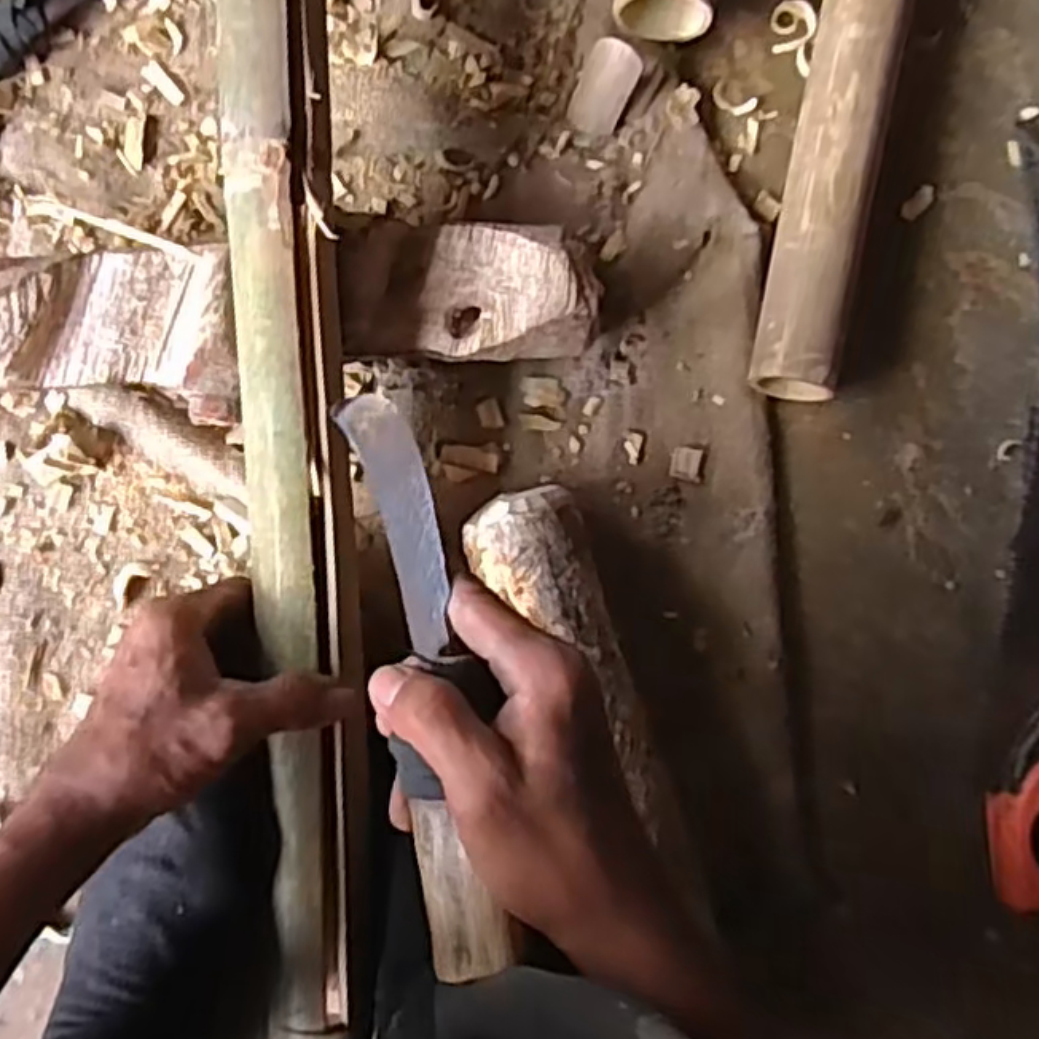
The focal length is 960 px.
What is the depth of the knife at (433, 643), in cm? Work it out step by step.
Opposite edges: (392, 401), (489, 977)
True span across the line of sight: about 23.6 cm
Apparent span = sqrt((489 - 392)^2 + (977 - 401)^2) = 584 px
Depth = focal length * true span / apparent span = 960 * 23.6 / 584 = 38.8 cm
